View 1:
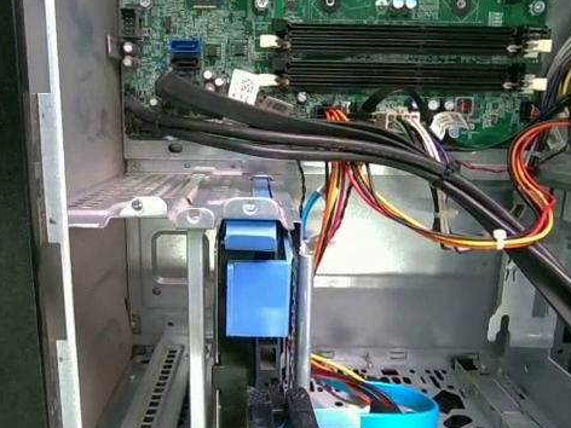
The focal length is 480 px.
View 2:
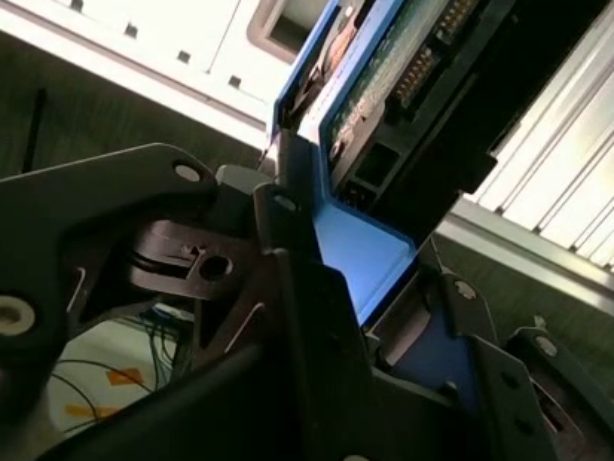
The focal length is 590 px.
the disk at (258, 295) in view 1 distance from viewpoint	0.158 m
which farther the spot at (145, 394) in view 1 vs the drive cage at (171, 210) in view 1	the spot at (145, 394) in view 1
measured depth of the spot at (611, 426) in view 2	0.103 m
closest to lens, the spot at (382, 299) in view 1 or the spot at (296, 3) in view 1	the spot at (296, 3) in view 1
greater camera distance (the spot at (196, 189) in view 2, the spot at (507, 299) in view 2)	the spot at (507, 299) in view 2
